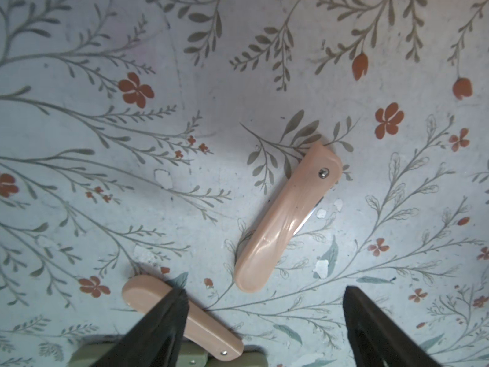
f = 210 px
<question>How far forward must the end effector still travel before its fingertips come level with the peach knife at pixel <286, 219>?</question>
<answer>about 3.6 cm</answer>
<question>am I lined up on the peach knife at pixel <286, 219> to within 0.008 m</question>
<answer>no</answer>
